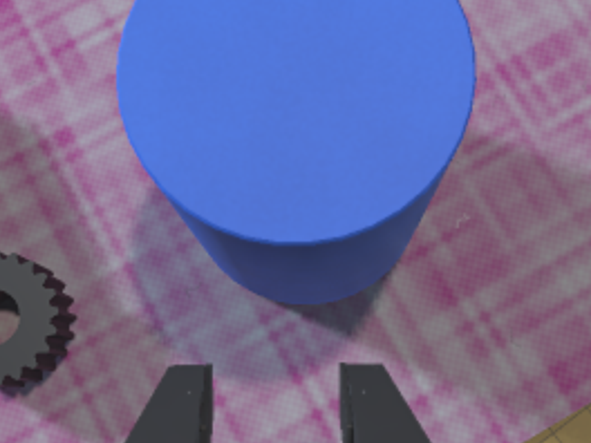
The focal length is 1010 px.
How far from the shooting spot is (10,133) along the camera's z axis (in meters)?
0.222

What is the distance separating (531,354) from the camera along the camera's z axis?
0.211 m

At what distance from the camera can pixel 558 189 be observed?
0.711ft

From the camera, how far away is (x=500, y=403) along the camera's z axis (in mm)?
209

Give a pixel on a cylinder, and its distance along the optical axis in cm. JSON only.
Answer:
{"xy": [298, 95], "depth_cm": 13.8}

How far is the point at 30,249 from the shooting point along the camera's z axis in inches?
8.56

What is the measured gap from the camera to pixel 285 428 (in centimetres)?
20.9
